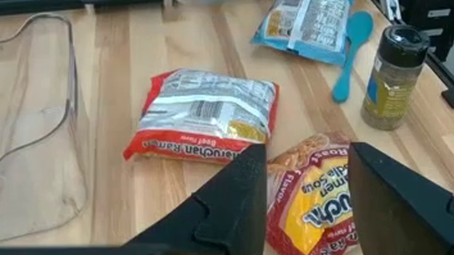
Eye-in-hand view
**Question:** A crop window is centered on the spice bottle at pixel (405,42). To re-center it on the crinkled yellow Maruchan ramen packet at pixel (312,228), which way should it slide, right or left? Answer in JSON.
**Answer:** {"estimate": "left"}

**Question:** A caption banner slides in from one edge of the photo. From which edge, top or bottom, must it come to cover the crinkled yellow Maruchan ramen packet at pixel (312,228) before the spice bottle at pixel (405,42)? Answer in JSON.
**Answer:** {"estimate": "bottom"}

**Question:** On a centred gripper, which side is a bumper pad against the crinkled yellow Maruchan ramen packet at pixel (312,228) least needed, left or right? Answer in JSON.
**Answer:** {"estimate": "left"}

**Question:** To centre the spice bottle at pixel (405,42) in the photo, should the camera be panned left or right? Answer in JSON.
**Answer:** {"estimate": "right"}

